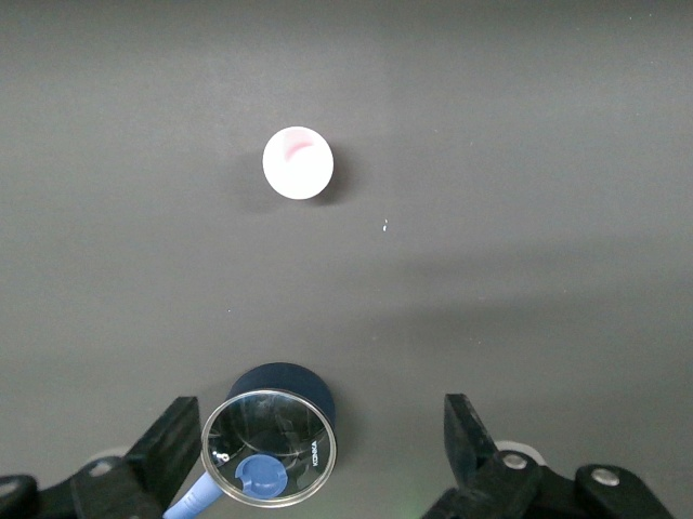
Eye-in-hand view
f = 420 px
shift to point the jaws at the pot lid seen at (322, 438):
left 0.026 m, down 0.195 m
fingertips to the pot lid seen at (322, 438) along approach axis:
0.360 m
